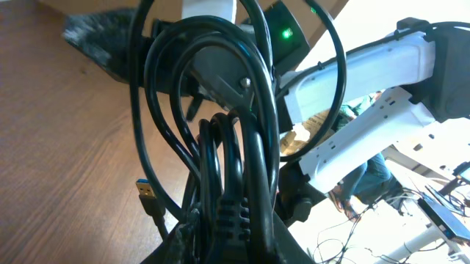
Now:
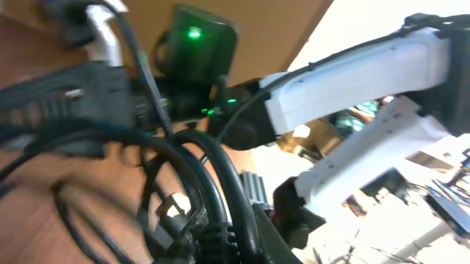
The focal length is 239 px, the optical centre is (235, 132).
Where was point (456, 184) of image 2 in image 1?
[450, 194]
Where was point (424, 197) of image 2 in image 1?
[417, 201]
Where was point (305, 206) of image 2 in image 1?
[309, 182]
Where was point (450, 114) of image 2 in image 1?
[436, 101]
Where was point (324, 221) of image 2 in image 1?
[325, 197]
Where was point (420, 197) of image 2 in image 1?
[414, 204]
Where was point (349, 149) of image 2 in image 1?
[350, 132]
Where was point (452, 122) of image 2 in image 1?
[438, 108]
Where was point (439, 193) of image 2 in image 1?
[432, 199]
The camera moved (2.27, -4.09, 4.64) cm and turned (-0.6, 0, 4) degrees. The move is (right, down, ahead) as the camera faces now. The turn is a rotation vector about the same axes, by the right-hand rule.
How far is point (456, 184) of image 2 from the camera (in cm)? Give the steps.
Same point in image 1: (450, 194)
Lens distortion: small
Without the rotation = (450, 194) rotated by (0.6, 0, -4) degrees = (453, 176)
Parallax in y = 176 − 184 = -8 px, too small to triangulate
Depth by eye ≈ 133.3 cm
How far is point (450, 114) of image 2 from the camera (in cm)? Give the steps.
Same point in image 1: (436, 101)
Lens distortion: small
Without the rotation = (436, 101) rotated by (0.6, 0, -4) degrees = (434, 84)
Parallax in y = 84 − 114 = -30 px
Pixels from centre = 84 − 132 = -48 px
Depth = (focal length × move down − pixels from centre × move ahead) ÷ parallax = (239 × (-4.09) − (-48) × 4.64) ÷ (-30) = (-977.51 − (-222.72)) ÷ (-30) = -754.79 ÷ (-30) = 25.2 cm
